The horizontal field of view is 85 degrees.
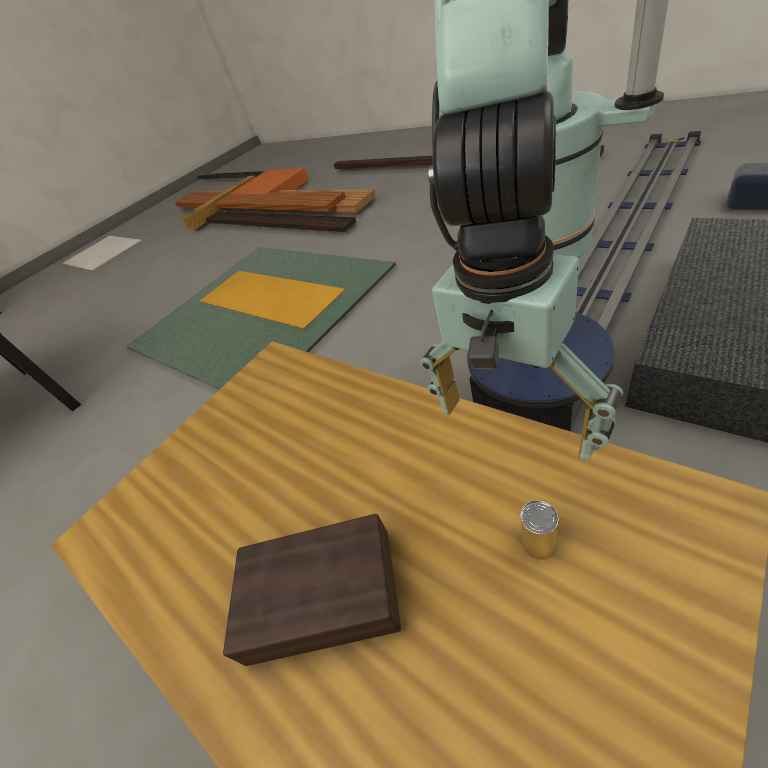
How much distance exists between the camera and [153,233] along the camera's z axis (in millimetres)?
4563

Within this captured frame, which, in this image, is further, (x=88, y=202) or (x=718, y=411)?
(x=88, y=202)

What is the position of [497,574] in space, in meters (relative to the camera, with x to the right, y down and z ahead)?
(0.195, 0.328, 0.714)

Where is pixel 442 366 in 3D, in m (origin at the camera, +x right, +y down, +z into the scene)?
(0.077, -0.023, 0.548)

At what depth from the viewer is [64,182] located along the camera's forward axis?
467.8cm

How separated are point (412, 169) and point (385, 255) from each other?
1558 millimetres

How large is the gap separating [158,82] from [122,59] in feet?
1.36

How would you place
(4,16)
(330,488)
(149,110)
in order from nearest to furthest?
1. (330,488)
2. (4,16)
3. (149,110)

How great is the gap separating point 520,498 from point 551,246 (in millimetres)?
561

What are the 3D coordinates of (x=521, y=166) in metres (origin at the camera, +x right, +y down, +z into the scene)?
(0.096, -0.152, 0.290)

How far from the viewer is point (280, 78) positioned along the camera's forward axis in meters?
5.40

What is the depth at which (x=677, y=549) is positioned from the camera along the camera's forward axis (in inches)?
26.44

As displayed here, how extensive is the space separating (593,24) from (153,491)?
4.58 m

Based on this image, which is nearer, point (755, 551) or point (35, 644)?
point (755, 551)

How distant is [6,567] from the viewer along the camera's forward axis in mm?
1751

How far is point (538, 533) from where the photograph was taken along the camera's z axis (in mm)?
647

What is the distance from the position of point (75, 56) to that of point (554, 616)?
257.86 inches

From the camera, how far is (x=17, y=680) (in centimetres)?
139.3

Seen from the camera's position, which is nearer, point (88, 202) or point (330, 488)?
point (330, 488)

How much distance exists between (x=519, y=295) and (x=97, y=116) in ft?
20.73

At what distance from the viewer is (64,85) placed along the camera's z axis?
4.47m

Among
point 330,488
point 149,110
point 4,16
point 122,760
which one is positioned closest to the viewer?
point 330,488

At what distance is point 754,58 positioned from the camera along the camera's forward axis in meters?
3.03
